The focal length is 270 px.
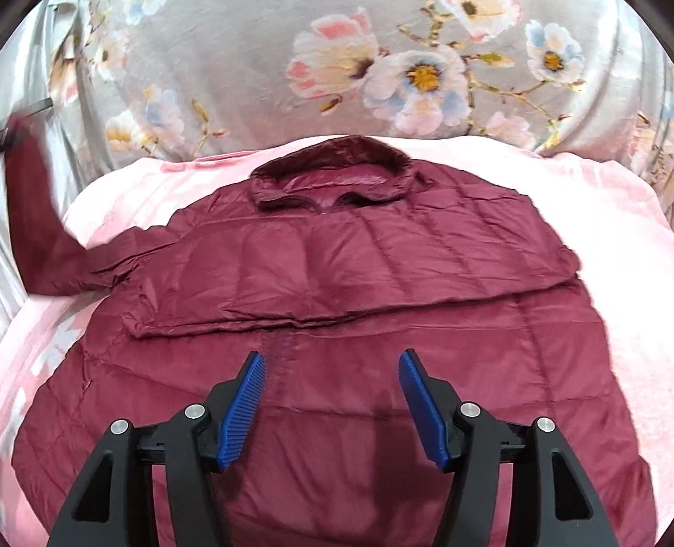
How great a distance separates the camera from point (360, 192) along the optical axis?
30.2 centimetres

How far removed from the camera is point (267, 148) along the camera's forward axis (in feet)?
1.844

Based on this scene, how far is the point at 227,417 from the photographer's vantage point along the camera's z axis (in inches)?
2.78

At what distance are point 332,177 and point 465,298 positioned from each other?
10.81 inches

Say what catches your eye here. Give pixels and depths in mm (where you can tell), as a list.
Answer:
- pink blanket [619, 256]
- maroon quilted jacket [374, 389]: 132 mm

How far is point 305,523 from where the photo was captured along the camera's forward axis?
7.8 centimetres

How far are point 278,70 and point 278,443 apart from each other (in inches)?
21.80

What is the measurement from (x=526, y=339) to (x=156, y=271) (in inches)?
13.98

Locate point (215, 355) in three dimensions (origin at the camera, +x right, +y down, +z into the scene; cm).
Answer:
(-8.0, 5.3, 16.3)

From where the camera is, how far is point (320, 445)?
4.33 inches

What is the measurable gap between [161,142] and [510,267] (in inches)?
29.41

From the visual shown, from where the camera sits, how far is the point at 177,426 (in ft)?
0.198

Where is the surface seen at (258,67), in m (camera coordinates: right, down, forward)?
(-0.145, -0.393, 0.395)

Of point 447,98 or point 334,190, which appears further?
point 447,98

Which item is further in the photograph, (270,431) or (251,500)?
(270,431)

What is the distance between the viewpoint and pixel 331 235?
0.268 metres

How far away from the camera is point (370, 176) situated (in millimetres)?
366
